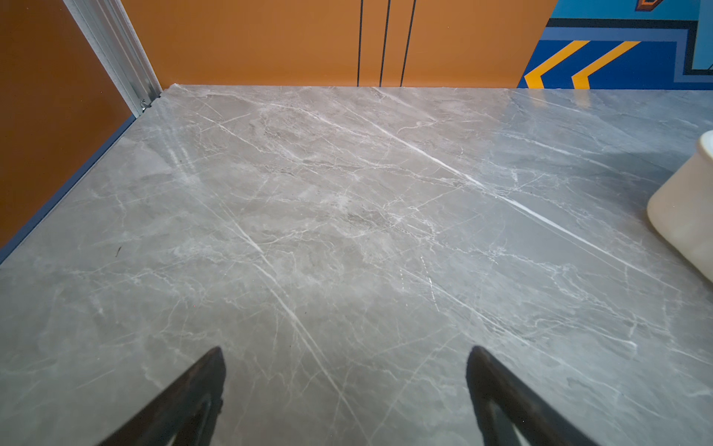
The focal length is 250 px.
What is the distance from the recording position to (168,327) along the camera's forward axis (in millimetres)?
161

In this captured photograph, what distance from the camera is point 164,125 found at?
31.4 cm

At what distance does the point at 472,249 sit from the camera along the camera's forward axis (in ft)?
0.673

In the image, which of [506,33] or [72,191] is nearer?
[72,191]

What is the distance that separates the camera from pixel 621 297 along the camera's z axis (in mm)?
181

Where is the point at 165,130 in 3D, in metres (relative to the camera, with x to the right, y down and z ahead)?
(-0.228, -0.102, 0.307)

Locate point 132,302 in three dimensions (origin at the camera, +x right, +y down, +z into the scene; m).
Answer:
(-0.150, 0.053, 0.171)

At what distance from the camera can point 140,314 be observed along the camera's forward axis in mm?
166

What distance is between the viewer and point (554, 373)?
0.149 metres

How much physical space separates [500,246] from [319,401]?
0.174 metres

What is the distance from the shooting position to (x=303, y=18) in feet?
1.194

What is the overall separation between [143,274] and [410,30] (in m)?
0.436

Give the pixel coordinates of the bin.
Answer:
[686, 216]

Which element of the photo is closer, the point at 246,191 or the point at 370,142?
the point at 246,191

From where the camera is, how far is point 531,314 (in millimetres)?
171

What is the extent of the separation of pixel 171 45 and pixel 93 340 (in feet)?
1.332

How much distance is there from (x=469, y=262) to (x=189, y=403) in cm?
18.9

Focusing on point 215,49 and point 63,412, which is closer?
point 63,412
